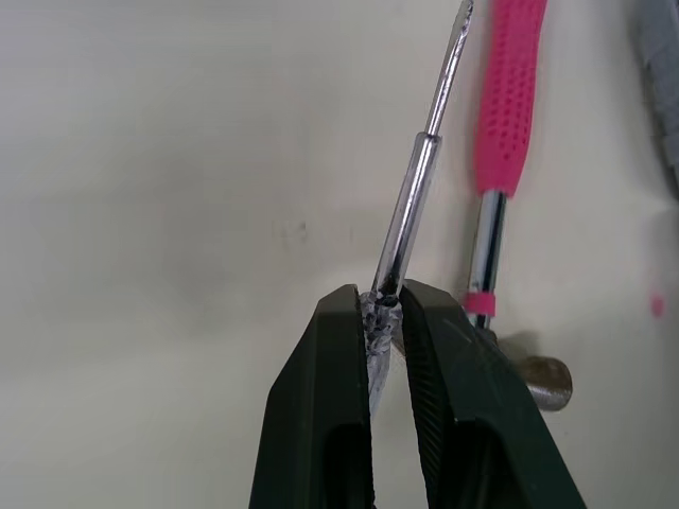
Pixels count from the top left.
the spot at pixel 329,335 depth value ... 7.4 cm
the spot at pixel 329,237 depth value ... 15.6 cm
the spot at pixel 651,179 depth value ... 18.6 cm
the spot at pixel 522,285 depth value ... 17.0 cm
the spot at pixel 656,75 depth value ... 18.3 cm
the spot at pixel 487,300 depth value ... 15.3 cm
